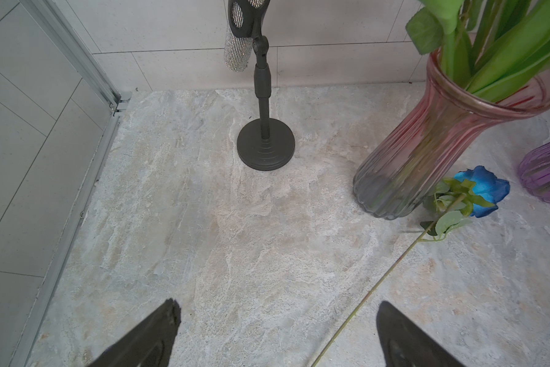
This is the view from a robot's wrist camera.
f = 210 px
Sideways, where's the pink vase near (407, 164) compared to the fingertips? A rough figure will do. Answer: right: 16 cm
how much distance between gripper fingers and the black microphone stand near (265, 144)
A rough figure will do. Answer: 32 cm
Could you estimate how far the blue rose is from the fingertips of the gripper? A rough figure will do. Answer: 39 cm
If the hand keeps moving straight where it points, how far until the fingertips are level with the pink vase near (407, 164)? A rough figure will do. Answer: 18 cm
